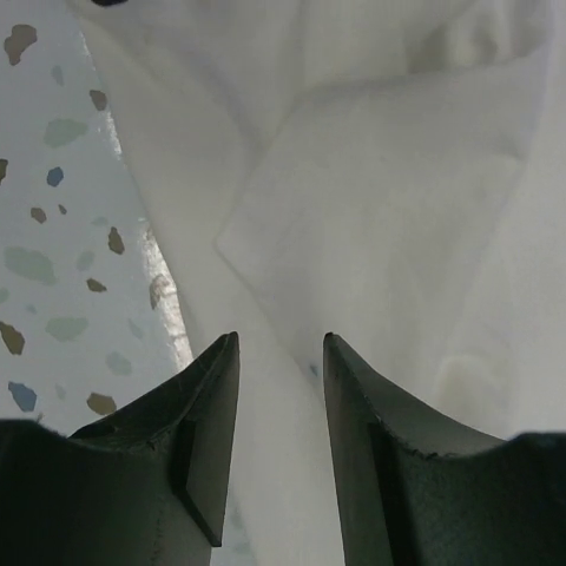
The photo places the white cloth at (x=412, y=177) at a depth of twenty-two centimetres.
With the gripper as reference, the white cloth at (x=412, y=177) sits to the right.
